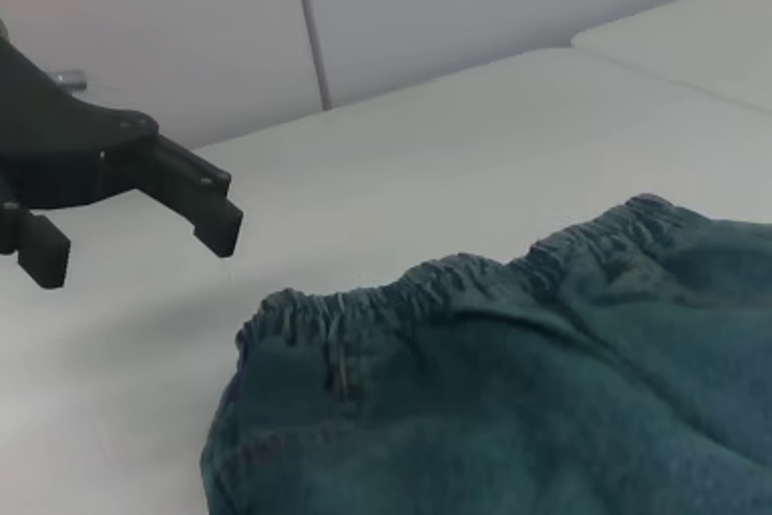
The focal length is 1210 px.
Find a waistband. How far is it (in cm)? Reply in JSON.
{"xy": [648, 224], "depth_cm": 60.4}
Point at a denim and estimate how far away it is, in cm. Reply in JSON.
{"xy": [616, 507], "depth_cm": 43.8}
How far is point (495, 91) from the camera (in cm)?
89.3
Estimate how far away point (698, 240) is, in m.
0.587
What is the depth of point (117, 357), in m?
0.627
